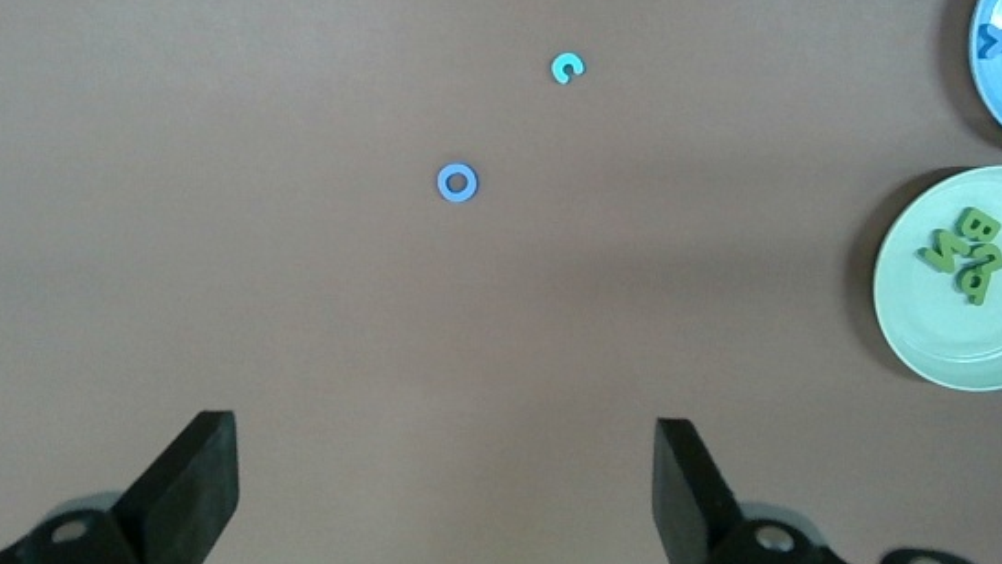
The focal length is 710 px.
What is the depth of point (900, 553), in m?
0.101
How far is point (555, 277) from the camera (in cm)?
62.0
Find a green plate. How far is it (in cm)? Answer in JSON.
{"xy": [1001, 341], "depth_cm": 62.6}
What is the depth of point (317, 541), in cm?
65.7
